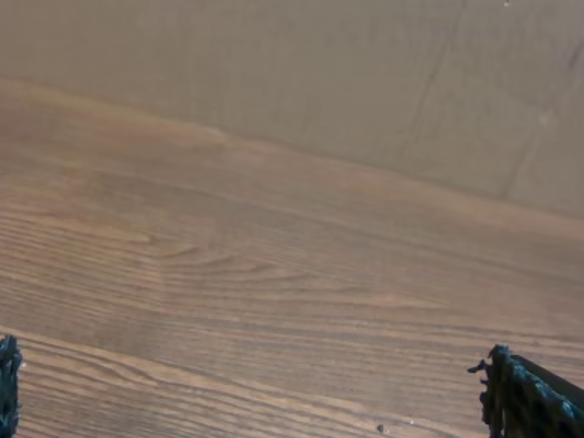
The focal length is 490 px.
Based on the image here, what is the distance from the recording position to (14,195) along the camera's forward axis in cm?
38.2

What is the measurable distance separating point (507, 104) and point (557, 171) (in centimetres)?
11.7

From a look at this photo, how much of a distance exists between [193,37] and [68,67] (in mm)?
160

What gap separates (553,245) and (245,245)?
35.6 cm

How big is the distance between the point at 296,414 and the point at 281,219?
203 millimetres

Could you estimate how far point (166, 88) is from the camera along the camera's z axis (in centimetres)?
58.0

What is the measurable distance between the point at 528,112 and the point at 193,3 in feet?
1.340

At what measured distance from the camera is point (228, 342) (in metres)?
0.318

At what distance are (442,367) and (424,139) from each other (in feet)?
1.093

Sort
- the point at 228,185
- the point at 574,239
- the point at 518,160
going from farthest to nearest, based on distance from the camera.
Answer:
the point at 518,160, the point at 574,239, the point at 228,185

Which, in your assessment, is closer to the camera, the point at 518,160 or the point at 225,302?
the point at 225,302

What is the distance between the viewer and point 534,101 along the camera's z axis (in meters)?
0.585

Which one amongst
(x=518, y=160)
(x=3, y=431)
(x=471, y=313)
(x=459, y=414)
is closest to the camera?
(x=3, y=431)

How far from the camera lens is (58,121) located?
1.653ft

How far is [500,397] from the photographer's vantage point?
0.098m

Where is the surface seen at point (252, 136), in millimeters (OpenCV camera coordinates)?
(-49, -102, 603)

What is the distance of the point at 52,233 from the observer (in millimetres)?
357

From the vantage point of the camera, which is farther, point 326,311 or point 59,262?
point 326,311

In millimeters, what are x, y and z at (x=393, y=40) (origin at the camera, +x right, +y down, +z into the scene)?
(112, -200, 549)

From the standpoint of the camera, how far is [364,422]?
29.7 centimetres

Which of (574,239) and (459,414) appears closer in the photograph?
(459,414)

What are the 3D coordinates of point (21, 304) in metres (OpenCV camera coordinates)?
(-0.170, 0.054, 0.297)

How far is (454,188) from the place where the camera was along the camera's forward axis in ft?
2.040
